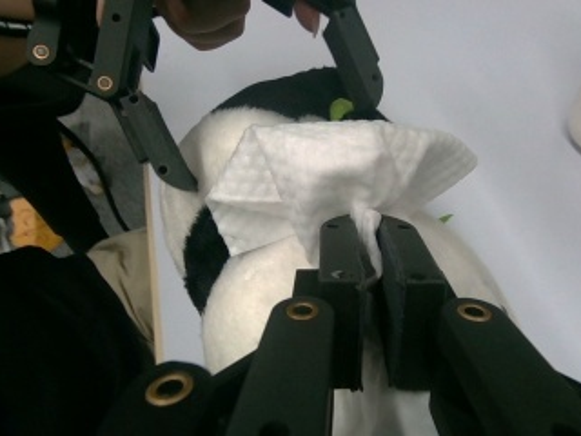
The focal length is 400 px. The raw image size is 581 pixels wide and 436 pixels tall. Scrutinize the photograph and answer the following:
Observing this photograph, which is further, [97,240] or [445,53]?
[97,240]

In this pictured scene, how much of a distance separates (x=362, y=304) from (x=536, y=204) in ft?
0.863

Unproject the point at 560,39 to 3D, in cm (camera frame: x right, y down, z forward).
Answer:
(26.5, -17.6, 36.4)

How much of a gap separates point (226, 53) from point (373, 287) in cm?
41.0

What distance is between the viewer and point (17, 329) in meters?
0.331

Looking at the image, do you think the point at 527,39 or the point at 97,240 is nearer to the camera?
the point at 527,39

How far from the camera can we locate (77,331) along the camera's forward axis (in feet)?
1.205

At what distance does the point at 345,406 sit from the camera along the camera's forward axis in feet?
0.270

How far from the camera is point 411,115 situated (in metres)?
0.345

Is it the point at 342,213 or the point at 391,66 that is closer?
the point at 342,213

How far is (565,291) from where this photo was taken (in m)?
0.240

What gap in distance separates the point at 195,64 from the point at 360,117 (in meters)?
0.320

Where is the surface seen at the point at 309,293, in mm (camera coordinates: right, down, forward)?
(4, 16, 82)

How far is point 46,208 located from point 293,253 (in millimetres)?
523

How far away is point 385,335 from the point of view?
83 mm

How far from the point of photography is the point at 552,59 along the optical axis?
351 millimetres

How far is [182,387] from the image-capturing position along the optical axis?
58 millimetres

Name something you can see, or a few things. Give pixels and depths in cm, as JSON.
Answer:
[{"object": "white embossed paper tissue", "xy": [331, 178], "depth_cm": 9.9}]
